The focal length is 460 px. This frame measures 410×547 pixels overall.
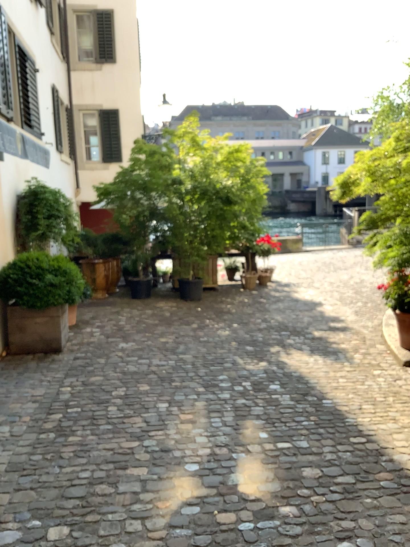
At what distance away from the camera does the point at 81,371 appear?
450 cm

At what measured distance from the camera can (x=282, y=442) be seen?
3074 millimetres

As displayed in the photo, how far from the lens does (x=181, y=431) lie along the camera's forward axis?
3.24 m

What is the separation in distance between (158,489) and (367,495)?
3.71 ft

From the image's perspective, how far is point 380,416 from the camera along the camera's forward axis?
3492mm

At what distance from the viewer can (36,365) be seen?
4695 mm

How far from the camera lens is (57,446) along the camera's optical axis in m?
3.02

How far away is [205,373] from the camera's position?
176 inches

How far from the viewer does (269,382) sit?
423 centimetres

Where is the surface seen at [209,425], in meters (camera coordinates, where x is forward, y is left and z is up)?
(3.34, -0.02, -1.11)

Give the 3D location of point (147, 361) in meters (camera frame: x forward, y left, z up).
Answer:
(4.87, 0.62, -0.94)

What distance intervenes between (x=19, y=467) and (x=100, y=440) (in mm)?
528

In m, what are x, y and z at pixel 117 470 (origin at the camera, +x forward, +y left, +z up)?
(2.73, 0.52, -1.17)

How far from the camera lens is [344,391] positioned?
401 cm

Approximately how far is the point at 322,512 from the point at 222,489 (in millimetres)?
540
